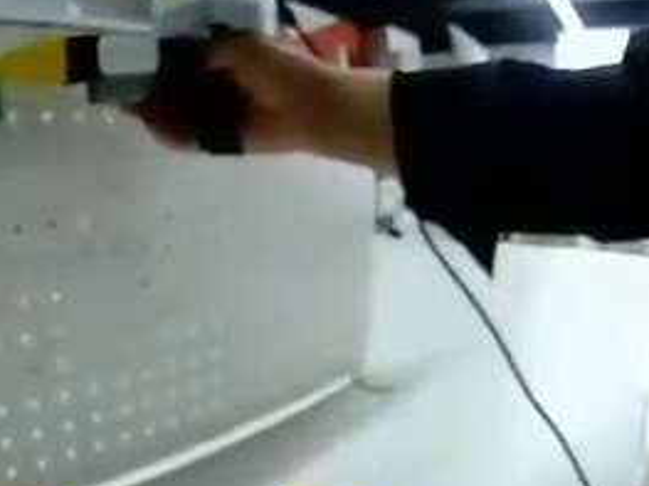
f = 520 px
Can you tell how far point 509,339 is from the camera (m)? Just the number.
0.847
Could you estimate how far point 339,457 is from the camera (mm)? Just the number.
477
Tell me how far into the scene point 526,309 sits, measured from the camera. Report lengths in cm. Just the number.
104.6
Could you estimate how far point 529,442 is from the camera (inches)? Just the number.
19.7
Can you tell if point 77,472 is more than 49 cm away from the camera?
Nope
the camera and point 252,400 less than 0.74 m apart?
Yep
